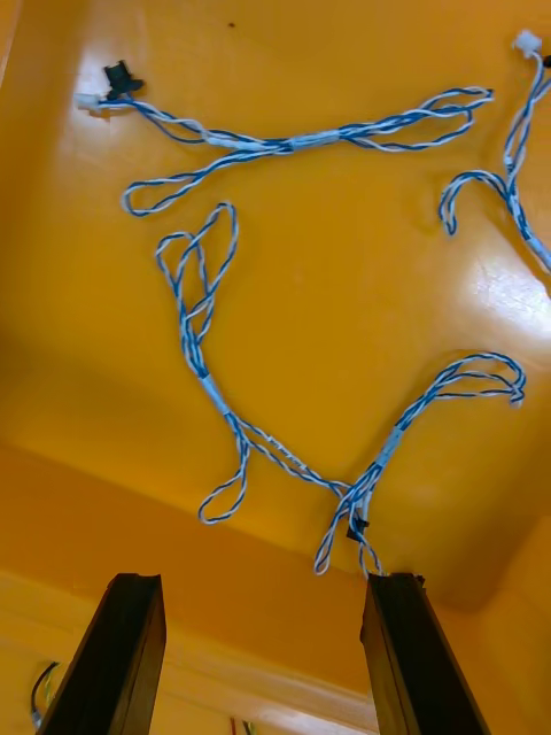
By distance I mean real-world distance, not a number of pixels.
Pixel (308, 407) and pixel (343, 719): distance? 0.124 m
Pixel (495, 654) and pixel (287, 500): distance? 0.127 m
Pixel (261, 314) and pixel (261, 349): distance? 0.016 m
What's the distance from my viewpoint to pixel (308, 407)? 0.209 m
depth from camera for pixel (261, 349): 0.201 m
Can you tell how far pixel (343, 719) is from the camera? 0.175 m
